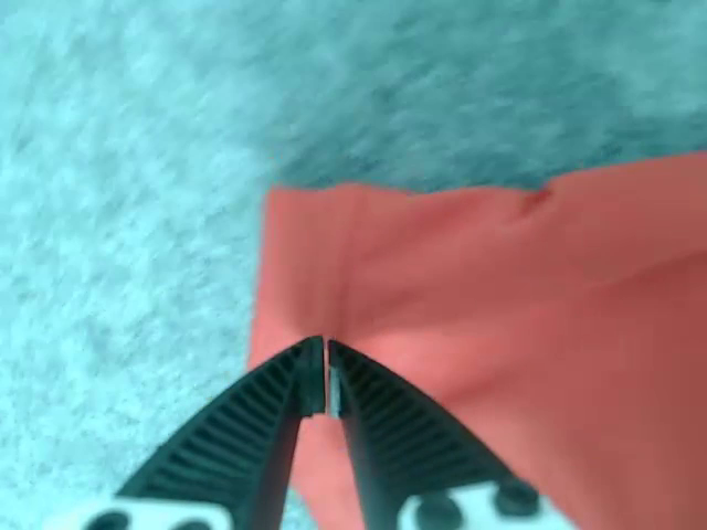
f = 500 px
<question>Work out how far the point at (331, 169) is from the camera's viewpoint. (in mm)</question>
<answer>About 141 mm from the camera.</answer>
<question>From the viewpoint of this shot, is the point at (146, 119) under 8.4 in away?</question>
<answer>Yes</answer>
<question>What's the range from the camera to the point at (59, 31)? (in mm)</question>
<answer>Around 133 mm.</answer>
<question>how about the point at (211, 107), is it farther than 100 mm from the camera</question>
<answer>Yes</answer>
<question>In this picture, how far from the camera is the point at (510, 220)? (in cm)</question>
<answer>The depth is 13.2 cm.</answer>
